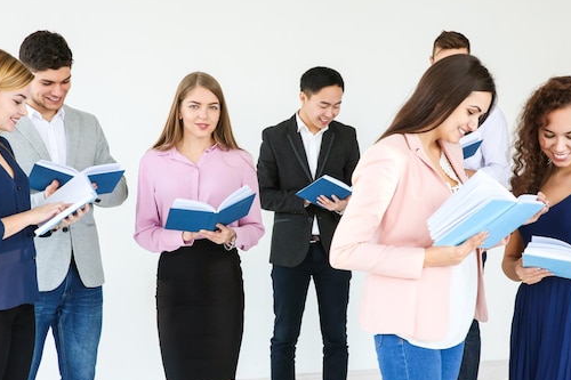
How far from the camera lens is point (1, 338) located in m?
2.33

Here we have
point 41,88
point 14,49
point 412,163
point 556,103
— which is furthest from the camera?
point 14,49

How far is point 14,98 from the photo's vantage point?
2384 millimetres

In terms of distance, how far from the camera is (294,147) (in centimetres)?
389

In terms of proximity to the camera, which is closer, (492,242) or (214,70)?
(492,242)

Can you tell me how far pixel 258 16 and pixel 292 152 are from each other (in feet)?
4.27

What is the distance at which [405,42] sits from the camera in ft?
16.9

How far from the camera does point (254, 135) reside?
4.86 meters

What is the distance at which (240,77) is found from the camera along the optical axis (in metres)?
4.83

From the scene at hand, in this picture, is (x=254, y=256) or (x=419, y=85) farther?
(x=254, y=256)

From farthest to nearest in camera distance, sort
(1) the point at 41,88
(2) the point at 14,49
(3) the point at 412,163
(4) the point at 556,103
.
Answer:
(2) the point at 14,49 → (1) the point at 41,88 → (4) the point at 556,103 → (3) the point at 412,163

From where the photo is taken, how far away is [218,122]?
3173 millimetres

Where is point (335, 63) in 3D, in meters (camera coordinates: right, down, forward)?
(0.30, -0.78, 5.02)

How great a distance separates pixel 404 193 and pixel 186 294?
122 cm

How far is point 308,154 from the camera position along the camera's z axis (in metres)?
3.97

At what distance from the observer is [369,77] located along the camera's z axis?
5.10 meters

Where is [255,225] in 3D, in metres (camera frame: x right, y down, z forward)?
(-0.12, 0.14, 3.16)

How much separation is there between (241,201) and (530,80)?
3.28m

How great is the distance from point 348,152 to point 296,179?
0.31 metres

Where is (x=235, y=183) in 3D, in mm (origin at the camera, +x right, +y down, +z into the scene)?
(-188, -26, 3112)

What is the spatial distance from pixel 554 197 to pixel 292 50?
266cm

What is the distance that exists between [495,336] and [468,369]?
1.87 meters

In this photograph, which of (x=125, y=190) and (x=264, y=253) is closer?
(x=125, y=190)
